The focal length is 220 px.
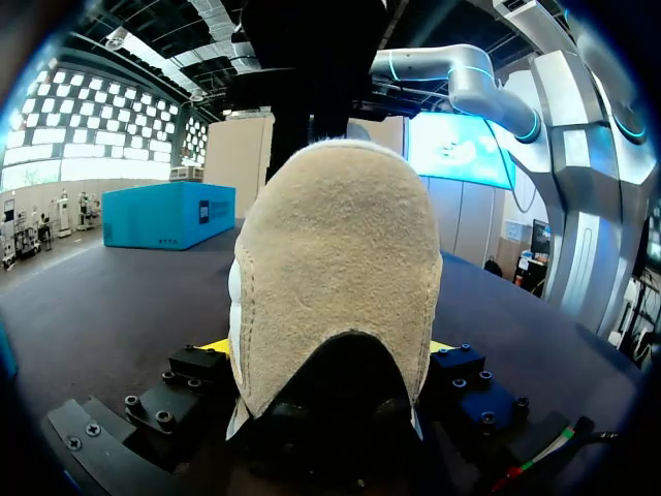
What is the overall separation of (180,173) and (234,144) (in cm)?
200.4

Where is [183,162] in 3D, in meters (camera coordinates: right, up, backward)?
(-3.897, 2.425, -4.550)

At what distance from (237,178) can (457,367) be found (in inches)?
107.06

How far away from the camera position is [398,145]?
196.1cm

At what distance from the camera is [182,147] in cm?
453.9

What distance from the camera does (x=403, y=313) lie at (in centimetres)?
5.6

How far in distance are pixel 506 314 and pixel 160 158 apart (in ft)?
21.634

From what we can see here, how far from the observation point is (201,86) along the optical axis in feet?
11.294

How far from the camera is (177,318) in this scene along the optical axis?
161 millimetres

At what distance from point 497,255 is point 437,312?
3.007m

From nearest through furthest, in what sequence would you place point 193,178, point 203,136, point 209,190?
point 209,190 → point 193,178 → point 203,136

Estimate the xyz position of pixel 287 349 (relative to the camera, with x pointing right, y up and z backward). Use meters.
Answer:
(-0.011, -0.025, -0.053)

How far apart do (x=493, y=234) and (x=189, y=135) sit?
23.589 feet

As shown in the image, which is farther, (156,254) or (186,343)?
(156,254)

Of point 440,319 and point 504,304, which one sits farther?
point 504,304

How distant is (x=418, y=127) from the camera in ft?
5.552

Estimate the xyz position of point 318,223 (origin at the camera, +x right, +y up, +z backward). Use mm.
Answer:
(-2, 7, -53)

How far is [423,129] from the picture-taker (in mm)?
1670

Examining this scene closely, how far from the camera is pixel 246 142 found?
7.301ft

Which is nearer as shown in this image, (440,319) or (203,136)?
(440,319)

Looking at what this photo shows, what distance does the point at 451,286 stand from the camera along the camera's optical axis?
0.292m

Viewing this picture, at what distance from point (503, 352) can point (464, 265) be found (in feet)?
1.086

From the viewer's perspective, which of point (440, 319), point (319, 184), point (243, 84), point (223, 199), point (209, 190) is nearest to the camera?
point (319, 184)
